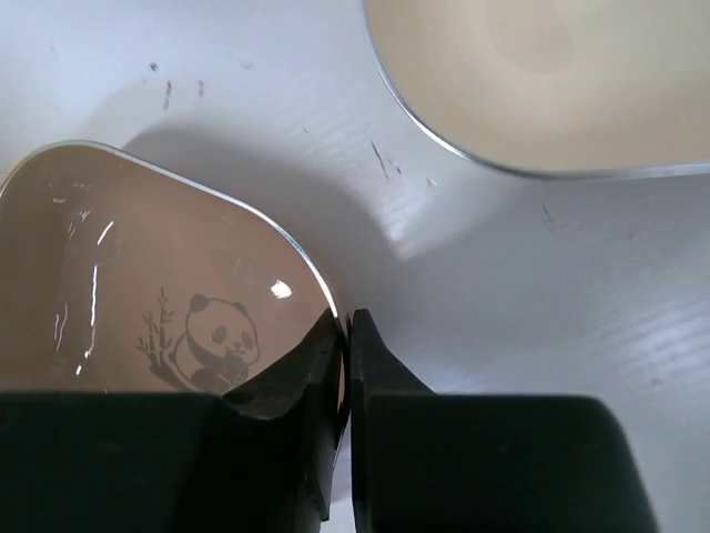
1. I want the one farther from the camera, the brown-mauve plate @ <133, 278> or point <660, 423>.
The farther one is the brown-mauve plate @ <133, 278>.
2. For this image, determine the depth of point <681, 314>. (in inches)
5.1 inches from the camera.
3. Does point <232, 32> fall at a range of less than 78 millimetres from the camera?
no
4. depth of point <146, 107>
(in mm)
Approximately 166 millimetres.
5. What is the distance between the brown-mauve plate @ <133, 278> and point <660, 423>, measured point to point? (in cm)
They're about 19.5 centimetres apart.
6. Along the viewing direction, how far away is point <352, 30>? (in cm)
Maybe 14.0 centimetres.
